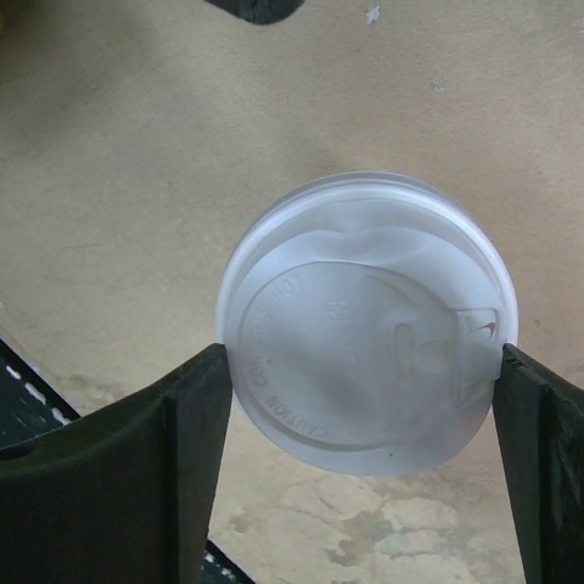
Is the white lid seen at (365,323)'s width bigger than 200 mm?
Nope

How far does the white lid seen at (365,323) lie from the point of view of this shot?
Roughly 14 cm

